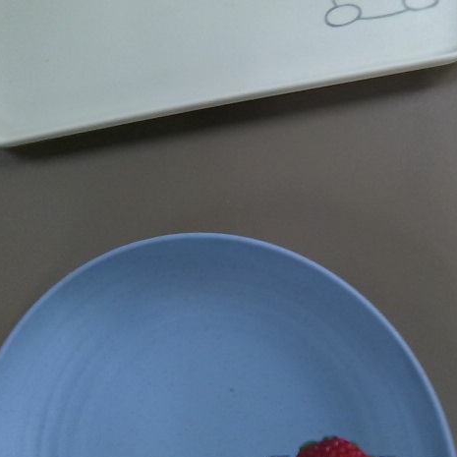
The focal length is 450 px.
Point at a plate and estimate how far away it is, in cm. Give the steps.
Position in the image: (185, 353)
Edges: (0, 352), (411, 352)
Span in the image = 411 - 0 = 411 px
Physical span: about 19.1 cm
Distance = focal length * physical span / span in the image = 450 * 19.1 / 411 = 20.9 cm
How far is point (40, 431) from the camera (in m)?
0.23
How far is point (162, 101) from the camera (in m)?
0.25
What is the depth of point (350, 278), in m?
0.23
